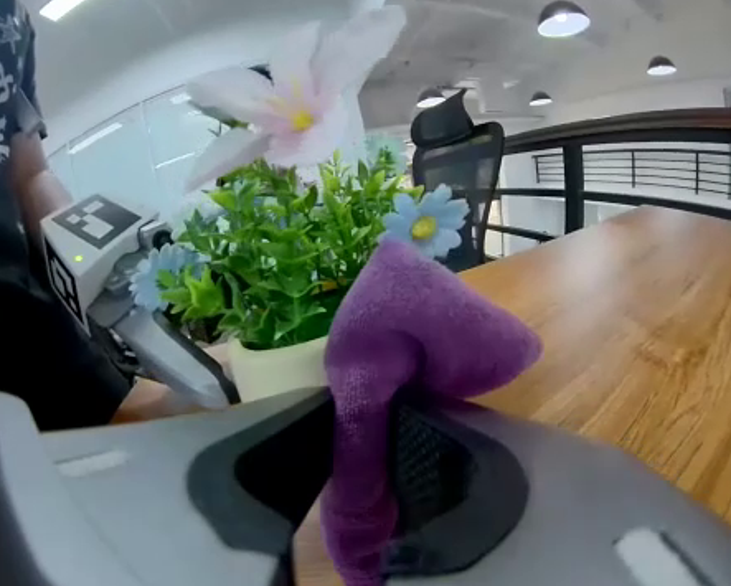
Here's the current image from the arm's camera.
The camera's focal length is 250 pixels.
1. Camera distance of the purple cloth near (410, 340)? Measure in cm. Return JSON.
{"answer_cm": 9.7}
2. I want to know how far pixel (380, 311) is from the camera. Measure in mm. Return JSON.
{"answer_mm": 95}
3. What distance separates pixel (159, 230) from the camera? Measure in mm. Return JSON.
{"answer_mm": 150}
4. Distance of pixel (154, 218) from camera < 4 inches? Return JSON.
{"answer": false}
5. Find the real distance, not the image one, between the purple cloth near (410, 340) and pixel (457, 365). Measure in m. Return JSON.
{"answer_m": 0.023}
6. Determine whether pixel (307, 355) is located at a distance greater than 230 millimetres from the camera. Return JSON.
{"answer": false}
